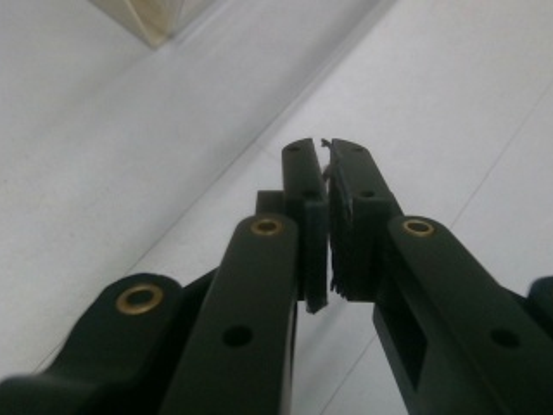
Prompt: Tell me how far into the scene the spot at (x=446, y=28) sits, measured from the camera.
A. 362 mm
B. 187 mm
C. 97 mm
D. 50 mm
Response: B. 187 mm

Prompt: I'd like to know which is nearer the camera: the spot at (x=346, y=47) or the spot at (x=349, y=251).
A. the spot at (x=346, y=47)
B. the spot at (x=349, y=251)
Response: B. the spot at (x=349, y=251)

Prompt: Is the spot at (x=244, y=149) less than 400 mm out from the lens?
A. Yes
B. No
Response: A. Yes

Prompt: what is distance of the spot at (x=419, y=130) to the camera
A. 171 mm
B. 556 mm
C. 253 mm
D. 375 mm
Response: A. 171 mm

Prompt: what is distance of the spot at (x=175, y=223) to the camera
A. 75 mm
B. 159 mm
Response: B. 159 mm

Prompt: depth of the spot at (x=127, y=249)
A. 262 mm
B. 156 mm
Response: B. 156 mm

